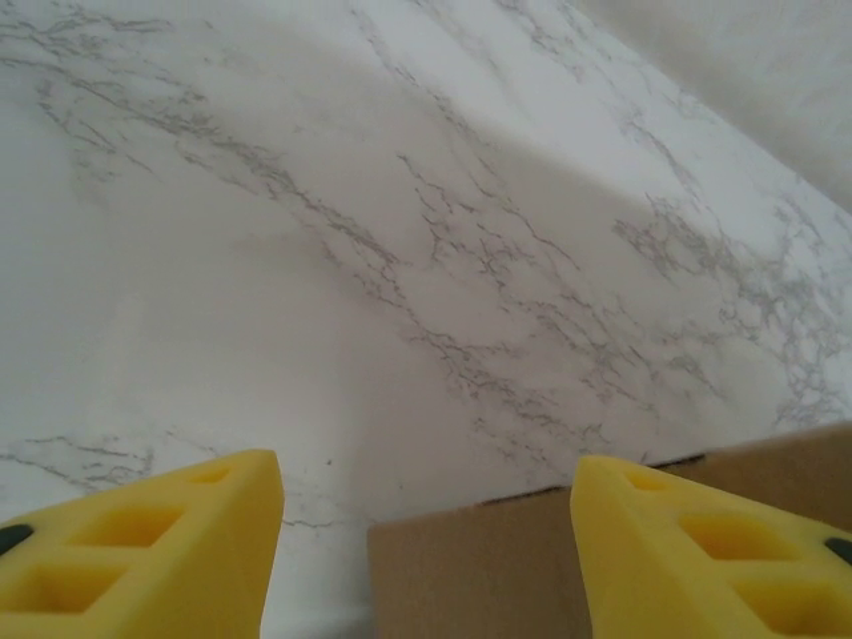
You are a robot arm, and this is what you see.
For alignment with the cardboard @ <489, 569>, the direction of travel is right.
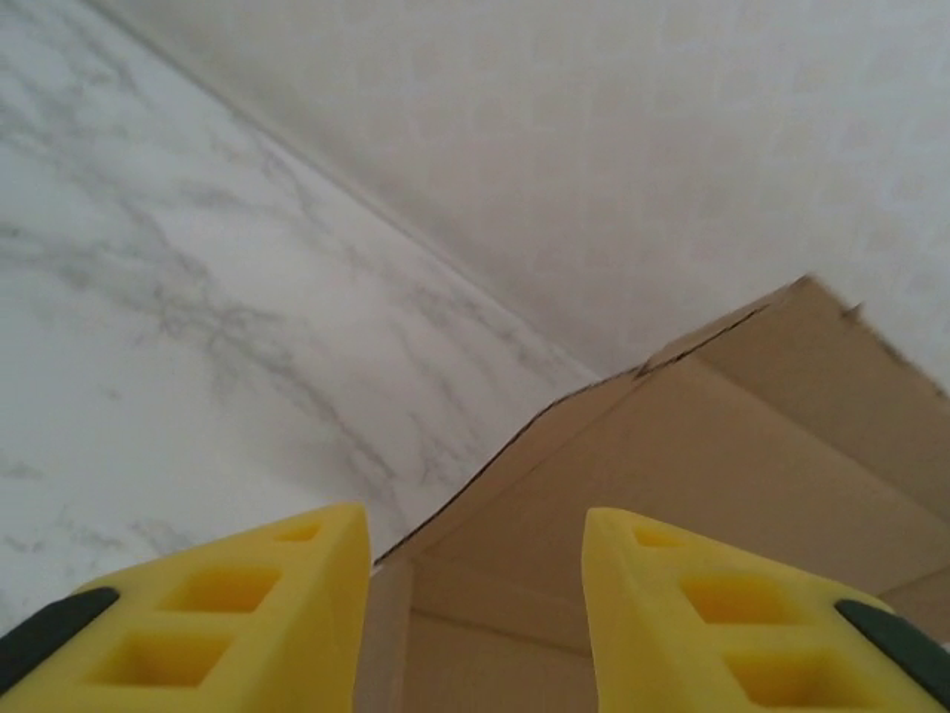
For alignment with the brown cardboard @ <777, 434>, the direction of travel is right.
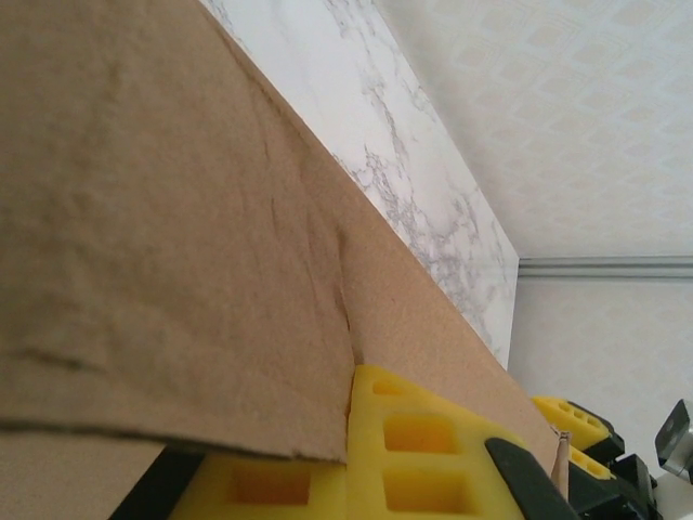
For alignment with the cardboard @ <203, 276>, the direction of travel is left.
